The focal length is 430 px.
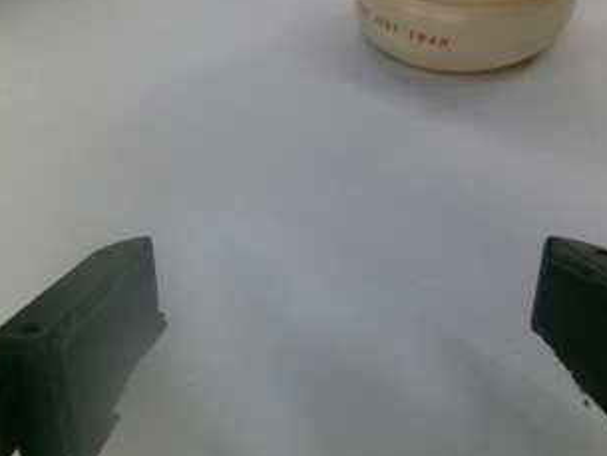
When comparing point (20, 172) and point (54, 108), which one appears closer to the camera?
point (20, 172)

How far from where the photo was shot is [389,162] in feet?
0.560

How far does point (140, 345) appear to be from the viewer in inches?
3.40

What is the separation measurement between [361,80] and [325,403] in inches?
5.84

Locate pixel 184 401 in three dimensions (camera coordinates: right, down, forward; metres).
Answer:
(-0.034, 0.049, 0.121)

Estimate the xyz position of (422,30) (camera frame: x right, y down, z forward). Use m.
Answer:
(0.051, -0.085, 0.184)

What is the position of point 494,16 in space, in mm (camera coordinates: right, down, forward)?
(79, -87, 176)

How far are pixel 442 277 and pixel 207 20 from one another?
20.8 cm

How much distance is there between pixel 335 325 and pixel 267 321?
0.069 ft

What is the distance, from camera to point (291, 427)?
11.5 centimetres

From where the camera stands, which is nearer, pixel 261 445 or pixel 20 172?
pixel 261 445

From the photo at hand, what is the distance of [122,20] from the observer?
0.867 feet

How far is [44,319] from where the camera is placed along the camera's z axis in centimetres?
6.2

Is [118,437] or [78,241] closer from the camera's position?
[118,437]

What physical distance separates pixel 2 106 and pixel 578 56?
11.16 inches

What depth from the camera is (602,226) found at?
14.4cm

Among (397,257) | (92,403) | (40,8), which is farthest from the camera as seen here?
(40,8)

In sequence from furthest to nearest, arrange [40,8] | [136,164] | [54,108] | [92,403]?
[40,8] > [54,108] > [136,164] > [92,403]

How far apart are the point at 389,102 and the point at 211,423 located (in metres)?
0.147

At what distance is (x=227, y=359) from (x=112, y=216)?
0.254 ft

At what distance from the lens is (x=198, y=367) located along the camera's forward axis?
0.127m

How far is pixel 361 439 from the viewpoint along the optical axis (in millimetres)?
111

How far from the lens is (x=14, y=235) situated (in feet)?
0.540
